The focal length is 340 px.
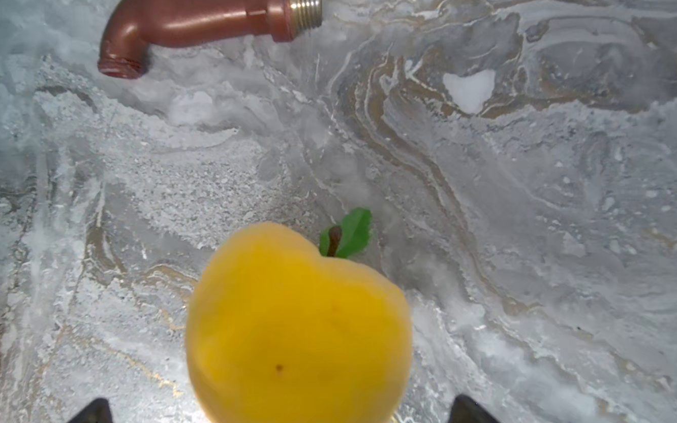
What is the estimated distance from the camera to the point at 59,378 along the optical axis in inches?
6.46

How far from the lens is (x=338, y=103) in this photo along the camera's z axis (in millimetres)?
165

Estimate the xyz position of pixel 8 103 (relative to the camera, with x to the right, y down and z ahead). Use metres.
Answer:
(-0.184, -0.057, 0.165)

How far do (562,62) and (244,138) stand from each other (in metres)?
0.143

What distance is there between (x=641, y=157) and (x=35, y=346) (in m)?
0.307

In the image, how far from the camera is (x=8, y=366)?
164 mm

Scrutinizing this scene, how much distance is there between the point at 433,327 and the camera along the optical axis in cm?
16.4

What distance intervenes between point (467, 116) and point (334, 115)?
0.059m

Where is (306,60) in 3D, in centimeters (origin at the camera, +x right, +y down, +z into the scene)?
(-1.7, -6.7, 16.6)

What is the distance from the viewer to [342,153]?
165mm

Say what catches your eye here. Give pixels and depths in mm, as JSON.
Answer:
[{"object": "yellow peach", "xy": [298, 347], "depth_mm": 92}]

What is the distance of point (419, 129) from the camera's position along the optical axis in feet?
0.543

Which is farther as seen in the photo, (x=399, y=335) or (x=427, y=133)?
(x=427, y=133)

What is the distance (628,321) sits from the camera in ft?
0.539

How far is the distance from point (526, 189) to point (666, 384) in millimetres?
93

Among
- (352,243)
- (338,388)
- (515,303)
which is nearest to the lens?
(338,388)

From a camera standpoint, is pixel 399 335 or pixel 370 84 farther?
pixel 370 84

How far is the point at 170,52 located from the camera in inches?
6.54
